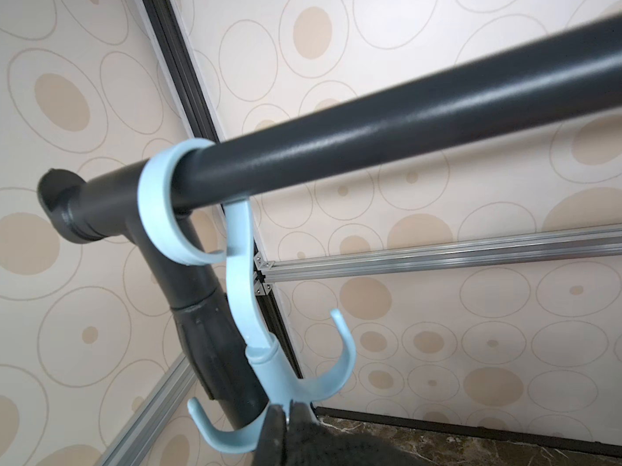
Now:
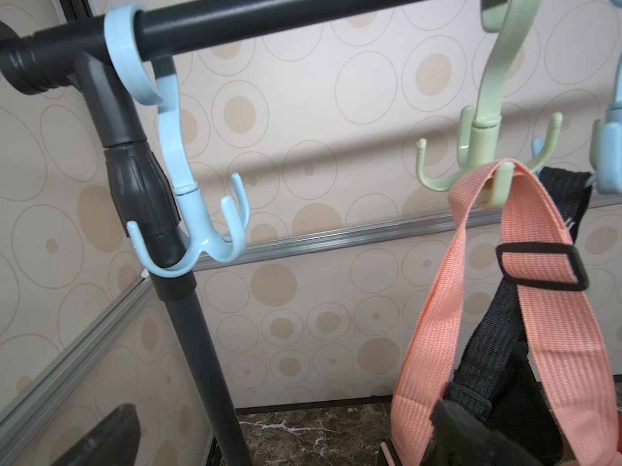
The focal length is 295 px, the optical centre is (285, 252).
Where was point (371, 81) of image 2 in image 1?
hidden
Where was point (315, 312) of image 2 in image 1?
[412, 330]
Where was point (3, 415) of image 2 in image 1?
[122, 434]
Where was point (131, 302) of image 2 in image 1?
hidden
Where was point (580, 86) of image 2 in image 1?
out of view
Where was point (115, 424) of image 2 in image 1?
on the gripper
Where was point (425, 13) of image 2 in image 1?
out of view
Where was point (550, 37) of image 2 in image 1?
out of view
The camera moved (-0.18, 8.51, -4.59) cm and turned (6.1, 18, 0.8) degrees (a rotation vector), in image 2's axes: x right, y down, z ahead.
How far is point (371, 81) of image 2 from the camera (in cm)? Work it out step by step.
Match in image 1: hidden, so can't triangulate
Depth by eye ≈ 50.1 cm
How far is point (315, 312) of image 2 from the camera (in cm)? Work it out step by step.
Match in image 1: (412, 330)
Lens distortion: small
Without the rotation = (412, 330) rotated by (-6.1, -18, -0.8) degrees = (316, 356)
Shift in y = 356 − 312 = 44 px
Pixels from centre = 356 − 252 = 104 px
Depth = (focal length × move down − pixels from centre × move ahead) ÷ shift = (295 × 8.51 − 104 × (-4.59)) ÷ 44 = (2510.45 − (-477.36)) ÷ 44 = 2987.81 ÷ 44 = 67.9 cm
